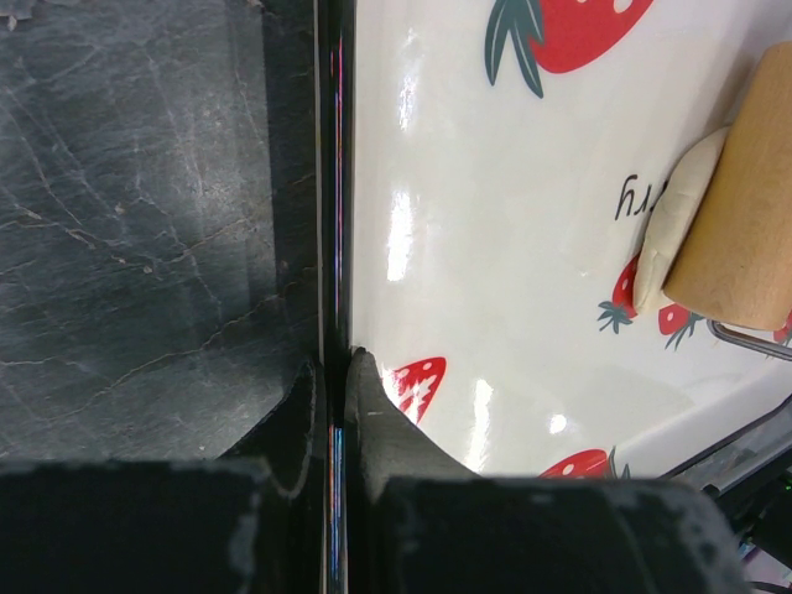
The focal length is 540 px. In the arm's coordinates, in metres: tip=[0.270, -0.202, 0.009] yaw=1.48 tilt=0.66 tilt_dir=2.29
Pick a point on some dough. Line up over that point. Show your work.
Dough: at (678, 204)
Going straight down, the gripper lands at: (328, 356)
Error right in the image ~ 0.144 m
Error up in the image ~ 0.028 m
Image right, in the arm's axes = (cos(yaw), sin(yaw)) = (cos(1.48), sin(1.48)) = (0.091, 0.996)
Image up, in the arm's axes = (-sin(yaw), cos(yaw)) = (-0.996, 0.091)
Move = error right * image right + error up * image up = 0.144 * (0.091, 0.996) + 0.028 * (-0.996, 0.091) = (-0.015, 0.146) m
Goal = tip + move = (0.270, -0.202) + (-0.015, 0.146) = (0.255, -0.056) m
Length of the move = sqrt((-0.015)**2 + 0.146**2) = 0.147 m
Lined up to begin with (within 0.02 m)? 0.147 >= 0.02, so no
